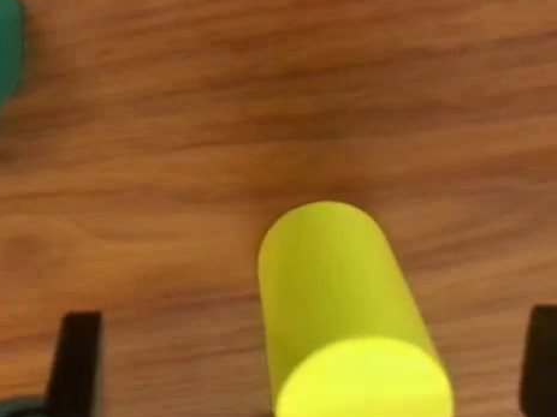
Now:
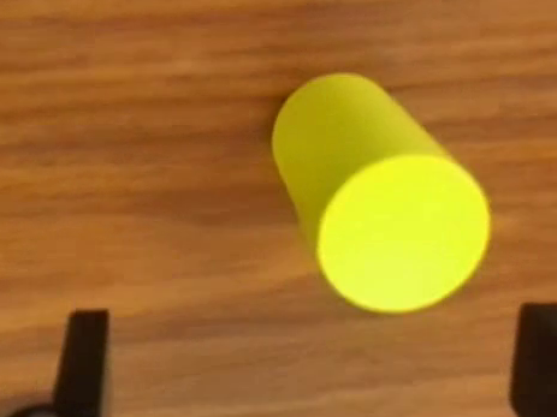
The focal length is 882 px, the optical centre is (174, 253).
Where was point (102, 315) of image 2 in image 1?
on the gripper
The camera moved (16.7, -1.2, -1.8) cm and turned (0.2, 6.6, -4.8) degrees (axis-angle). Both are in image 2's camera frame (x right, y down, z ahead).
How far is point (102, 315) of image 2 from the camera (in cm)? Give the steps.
Match in image 1: it moves with the camera, so can't triangulate
Estimated depth ≈ 15.2 cm
